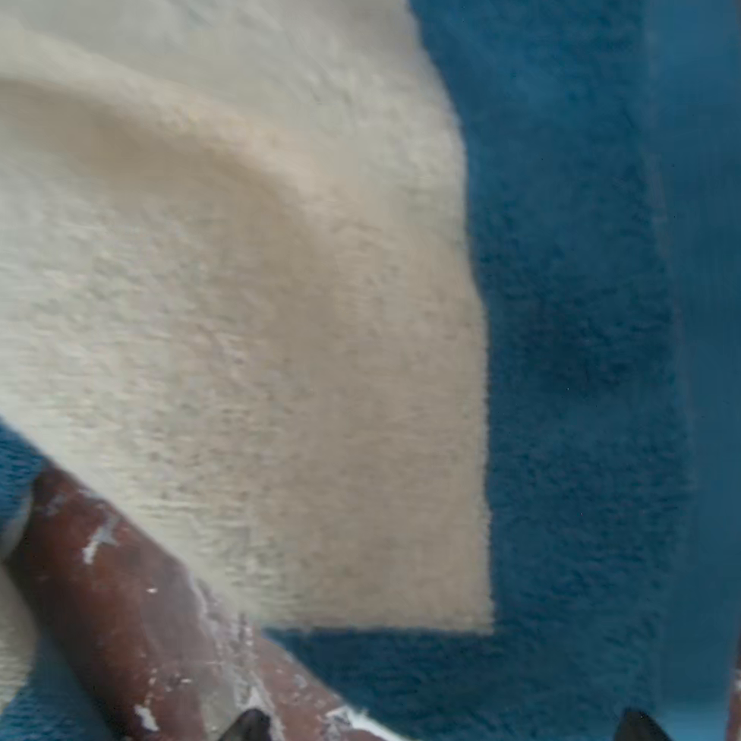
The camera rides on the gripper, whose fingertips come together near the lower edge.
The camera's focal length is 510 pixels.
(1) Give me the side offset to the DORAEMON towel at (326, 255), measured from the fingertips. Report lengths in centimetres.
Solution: Approximately 1.9cm left.
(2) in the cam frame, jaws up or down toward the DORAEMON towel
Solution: The gripper should go up.
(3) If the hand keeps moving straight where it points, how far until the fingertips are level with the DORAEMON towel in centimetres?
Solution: It's 3.7cm.
